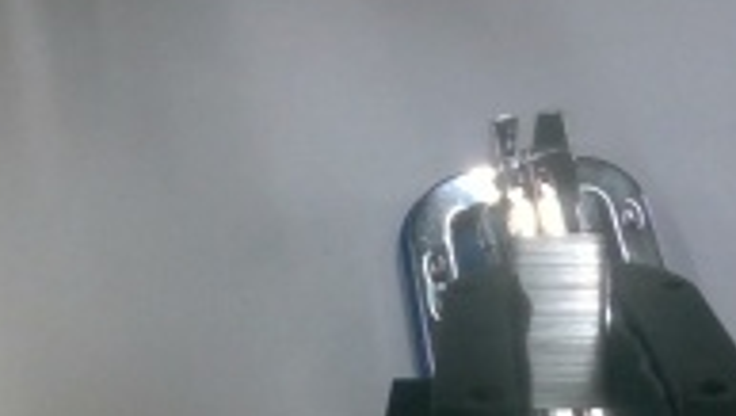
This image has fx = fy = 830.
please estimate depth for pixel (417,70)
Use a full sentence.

The camera is separated from pixel (417,70) by 22cm.

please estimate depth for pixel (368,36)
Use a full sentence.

The camera is separated from pixel (368,36) by 23cm.

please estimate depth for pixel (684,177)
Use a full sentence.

The camera is separated from pixel (684,177) by 20cm.

